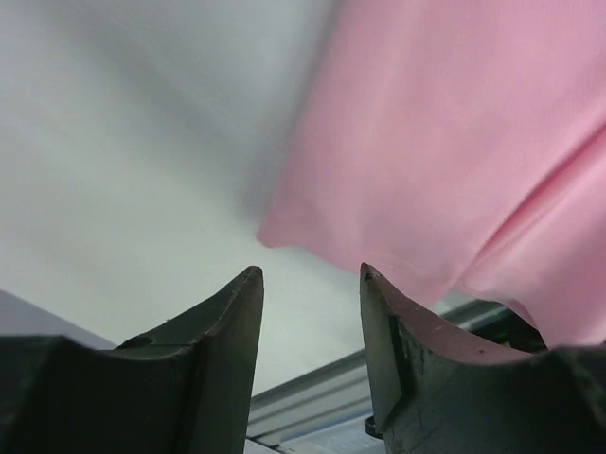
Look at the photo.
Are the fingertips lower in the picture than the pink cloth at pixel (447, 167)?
yes
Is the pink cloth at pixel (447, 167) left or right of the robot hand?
right
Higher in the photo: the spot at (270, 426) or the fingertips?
the fingertips
